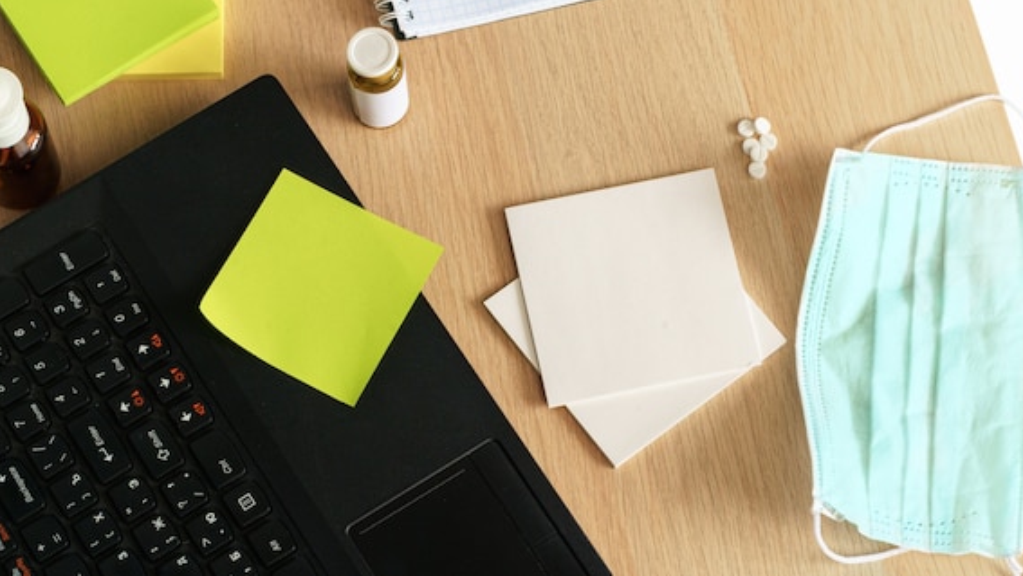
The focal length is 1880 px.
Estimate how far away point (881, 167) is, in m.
0.68
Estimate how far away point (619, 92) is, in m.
0.69
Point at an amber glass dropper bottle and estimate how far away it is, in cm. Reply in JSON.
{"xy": [8, 136], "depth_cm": 61.3}
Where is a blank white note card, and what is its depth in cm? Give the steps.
Location: (632, 288)
Edge pixels: (520, 277), (746, 297)
Size in pixels = sqrt((746 - 520)^2 + (297 - 277)^2) = 227 px
Real size: about 8.0 cm
Distance from the camera = focal length * real size / size in pixels = 1880 * 8.0 / 227 = 66.3 cm
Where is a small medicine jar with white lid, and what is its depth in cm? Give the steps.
Location: (377, 78)
Edge pixels: (368, 27), (385, 127)
Size in pixels = sqrt((385 - 368)^2 + (127 - 27)^2) = 101 px
Real size: about 3.5 cm
Distance from the camera = focal length * real size / size in pixels = 1880 * 3.5 / 101 = 65.1 cm
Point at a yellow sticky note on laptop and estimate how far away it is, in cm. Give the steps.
Location: (318, 286)
Edge pixels: (208, 289), (424, 282)
Size in pixels = sqrt((424 - 208)^2 + (289 - 282)^2) = 216 px
Real size: about 7.5 cm
Distance from the camera = focal length * real size / size in pixels = 1880 * 7.5 / 216 = 65.3 cm
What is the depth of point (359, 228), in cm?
65.7
